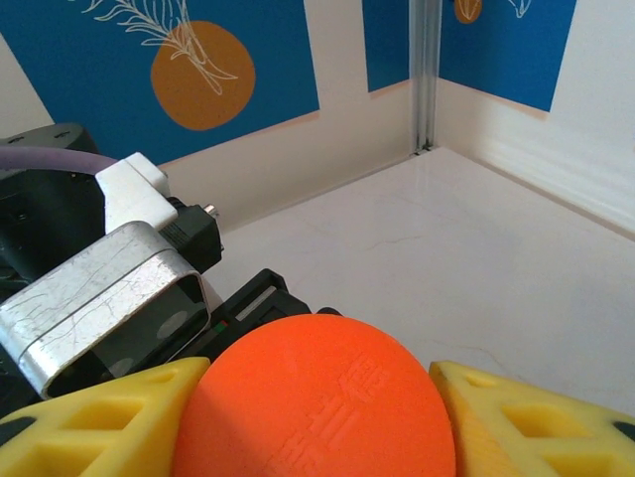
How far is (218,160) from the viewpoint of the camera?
2.259 feet

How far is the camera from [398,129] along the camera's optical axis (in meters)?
0.847

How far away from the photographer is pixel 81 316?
85mm

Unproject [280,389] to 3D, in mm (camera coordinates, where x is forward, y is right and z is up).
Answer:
(71, -6, -27)

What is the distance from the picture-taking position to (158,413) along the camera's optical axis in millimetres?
66

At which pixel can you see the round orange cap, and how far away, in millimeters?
[313, 398], 70 millimeters

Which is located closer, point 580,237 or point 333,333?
point 333,333

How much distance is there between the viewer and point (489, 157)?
0.737m

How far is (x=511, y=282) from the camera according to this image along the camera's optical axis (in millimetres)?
510

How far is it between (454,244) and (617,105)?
10.69 inches

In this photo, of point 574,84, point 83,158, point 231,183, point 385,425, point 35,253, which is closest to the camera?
point 385,425

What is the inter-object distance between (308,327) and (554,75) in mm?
649

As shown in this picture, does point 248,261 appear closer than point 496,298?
No

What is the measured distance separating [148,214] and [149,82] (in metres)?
0.547

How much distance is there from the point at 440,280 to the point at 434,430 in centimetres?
48.8

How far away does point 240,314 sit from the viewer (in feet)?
0.521

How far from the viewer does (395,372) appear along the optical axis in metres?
0.074

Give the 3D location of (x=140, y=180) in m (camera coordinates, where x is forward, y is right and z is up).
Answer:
(0.120, -0.054, 0.018)
